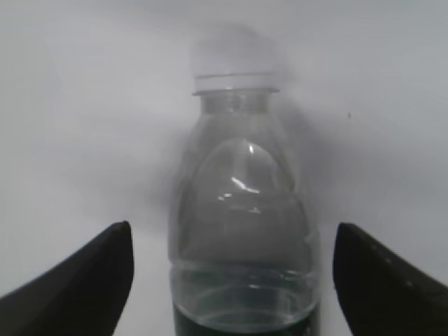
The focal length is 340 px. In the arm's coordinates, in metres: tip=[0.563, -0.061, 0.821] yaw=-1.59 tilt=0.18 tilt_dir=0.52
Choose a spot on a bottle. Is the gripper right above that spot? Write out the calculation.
Bottle: at (242, 232)
Spot straight below the gripper: (236, 211)
Error right in the picture ≈ 0.003 m
Error up in the picture ≈ -0.009 m
Picture right, in the arm's axes = (cos(yaw), sin(yaw)) = (cos(-1.59), sin(-1.59)) = (-0.019, -1.000)
Picture up, in the arm's axes = (-sin(yaw), cos(yaw)) = (1.000, -0.019)
Move = error right × picture right + error up × picture up = 0.003 × (-0.019, -1.000) + (-0.009) × (1.000, -0.019) = (-0.009, -0.003) m
Target = tip + move = (0.563, -0.061) + (-0.009, -0.003) = (0.554, -0.064) m
Distance to move = √((-0.009)² + (-0.003)²) = 0.009 m
Lined up (within 0.02 m)? 0.009 < 0.02, so yes
